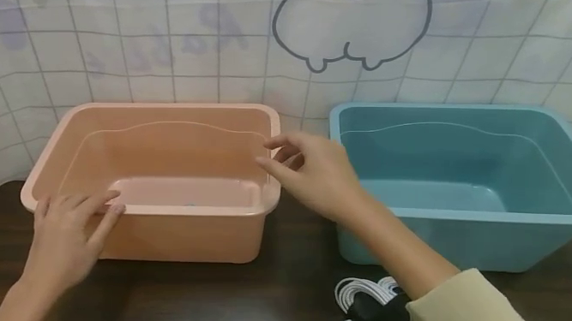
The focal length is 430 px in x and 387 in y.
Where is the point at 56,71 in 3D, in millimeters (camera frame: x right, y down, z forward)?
(-353, -153, 626)

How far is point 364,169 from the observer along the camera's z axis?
0.858m

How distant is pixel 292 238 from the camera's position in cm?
70.0

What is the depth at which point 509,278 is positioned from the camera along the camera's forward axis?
67.1cm

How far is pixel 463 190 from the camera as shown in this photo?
30.91 inches

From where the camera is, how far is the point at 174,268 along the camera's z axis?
622 millimetres

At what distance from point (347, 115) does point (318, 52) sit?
0.131 m

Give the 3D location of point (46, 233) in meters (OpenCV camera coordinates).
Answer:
(-0.247, 0.084, 0.415)

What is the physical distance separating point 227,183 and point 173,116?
0.562ft

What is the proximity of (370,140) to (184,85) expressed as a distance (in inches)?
14.09

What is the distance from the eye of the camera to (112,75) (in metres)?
0.635

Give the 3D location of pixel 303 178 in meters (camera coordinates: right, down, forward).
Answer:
(0.016, 0.019, 0.410)

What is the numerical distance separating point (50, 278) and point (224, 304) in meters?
0.257

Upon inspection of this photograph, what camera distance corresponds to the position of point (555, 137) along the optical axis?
2.035 ft

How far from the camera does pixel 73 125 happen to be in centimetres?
59.8

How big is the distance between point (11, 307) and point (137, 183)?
39.2 centimetres

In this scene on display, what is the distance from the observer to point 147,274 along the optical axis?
0.608 m
